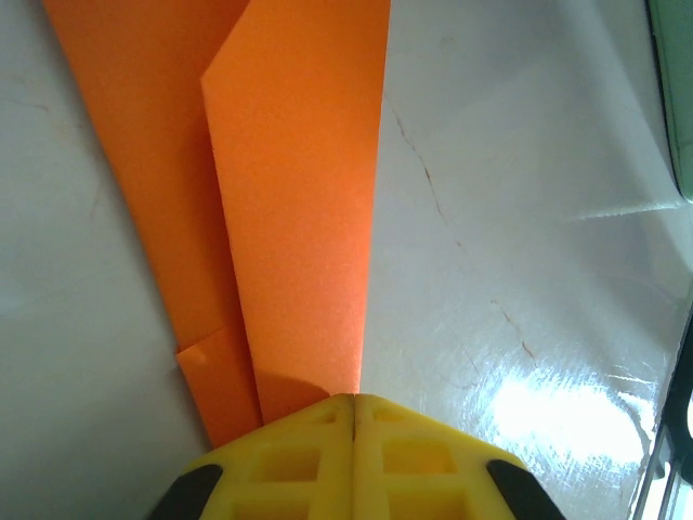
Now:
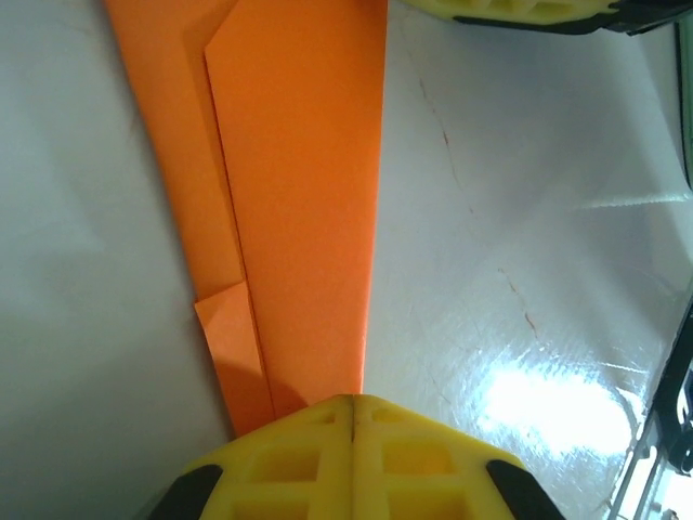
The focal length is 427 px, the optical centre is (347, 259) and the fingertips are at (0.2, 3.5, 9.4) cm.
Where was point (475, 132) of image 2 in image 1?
[458, 164]
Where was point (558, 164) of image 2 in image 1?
[544, 184]
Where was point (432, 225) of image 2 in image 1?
[419, 264]
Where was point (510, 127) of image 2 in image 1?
[494, 154]
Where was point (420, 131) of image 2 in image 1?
[402, 170]
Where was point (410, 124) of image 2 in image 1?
[391, 163]
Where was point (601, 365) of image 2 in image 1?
[606, 384]
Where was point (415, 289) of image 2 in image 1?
[405, 331]
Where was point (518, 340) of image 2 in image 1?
[516, 371]
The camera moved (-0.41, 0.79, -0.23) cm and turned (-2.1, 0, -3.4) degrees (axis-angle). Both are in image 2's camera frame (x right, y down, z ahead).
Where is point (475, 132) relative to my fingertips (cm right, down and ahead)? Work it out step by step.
Same point in image 1: (458, 164)
Lens distortion: small
Without the rotation = (458, 164) rotated by (2.1, 0, 3.4) degrees = (465, 154)
Shift in y = 154 − 132 = 22 px
Pixels from centre = 154 − 259 = -105 px
Depth = (focal length × move down − pixels from centre × move ahead) ÷ shift = (427 × 0.79 − (-105) × (-0.23)) ÷ 22 = (337.33 − 24.15) ÷ 22 = 313.18 ÷ 22 = 14.2 cm
Right of the camera = (x − centre x) × depth ÷ focal length = (475 − 347) × 14.2 ÷ 427 = 4.3 cm
Down from the camera = (y − centre y) × depth ÷ focal length = (132 − 259) × 14.2 ÷ 427 = -4.2 cm
Offset = (right, down, depth) − fingertips = (4.3, -4.2, 14.2) − (0.2, 3.5, 9.4) = (4.1, -7.7, 4.8) cm
Between the fingers? no
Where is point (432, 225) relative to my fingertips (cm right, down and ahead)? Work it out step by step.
Same point in image 1: (419, 264)
Lens distortion: small
Without the rotation = (419, 264) rotated by (2.1, 0, 3.4) degrees = (419, 253)
Shift in y = 253 − 225 = 28 px
Pixels from centre = 253 − 259 = -6 px
Depth = (focal length × move down − pixels from centre × move ahead) ÷ shift = (427 × 0.79 − (-6) × (-0.23)) ÷ 28 = (337.33 − 1.38) ÷ 28 = 335.95 ÷ 28 = 12.0 cm
Right of the camera = (x − centre x) × depth ÷ focal length = (432 − 347) × 12.0 ÷ 427 = 2.4 cm
Down from the camera = (y − centre y) × depth ÷ focal length = (225 − 259) × 12.0 ÷ 427 = -1.0 cm
Offset = (right, down, depth) − fingertips = (2.4, -1.0, 12.0) − (0.2, 3.5, 9.4) = (2.2, -4.5, 2.6) cm
Between the fingers? no
